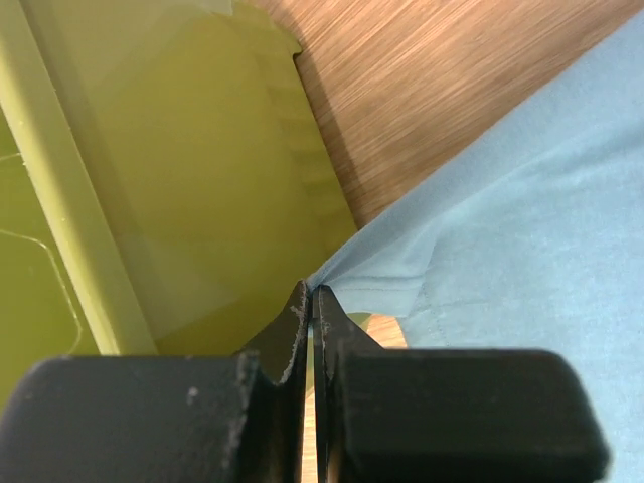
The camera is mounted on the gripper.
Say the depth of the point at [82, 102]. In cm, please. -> Approx. 11.6 cm.
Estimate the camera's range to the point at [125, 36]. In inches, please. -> Approx. 5.4 in.
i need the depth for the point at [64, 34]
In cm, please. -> Approx. 11.7 cm.
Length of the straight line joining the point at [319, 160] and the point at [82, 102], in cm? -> Approx. 13.5 cm.
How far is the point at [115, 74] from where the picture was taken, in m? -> Approx. 0.129 m.
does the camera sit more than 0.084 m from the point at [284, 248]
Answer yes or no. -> Yes.
